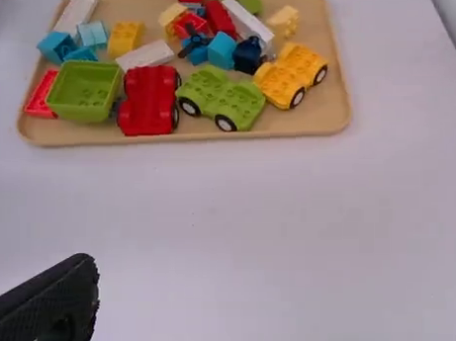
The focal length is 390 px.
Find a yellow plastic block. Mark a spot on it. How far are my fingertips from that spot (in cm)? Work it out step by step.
Where the fingertips would meet: pixel (283, 274), depth ~ 9.5 cm
Yellow plastic block: pixel (125, 39), depth ~ 49.5 cm
Forward = object depth - fingertip depth = 49.5 - 9.5 = 40.0 cm
Right of the fingertips ~ -20.0 cm
Down from the fingertips ~ -15.4 cm
Distance = sqrt(forward**2 + right**2 + down**2) = sqrt(40.0**2 + (-20.0)**2 + (-15.4)**2) = 47.3 cm
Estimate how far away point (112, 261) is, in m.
0.358
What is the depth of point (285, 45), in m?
0.493
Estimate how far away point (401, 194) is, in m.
0.416
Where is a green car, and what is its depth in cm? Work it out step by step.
Location: (208, 93)
Edge pixels: (185, 82), (257, 116)
Span in pixels = sqrt((257 - 185)**2 + (116 - 82)**2) = 80 px
True span ~ 9.4 cm
Distance = focal length * true span / span in pixels = 390 * 9.4 / 80 = 45.8 cm
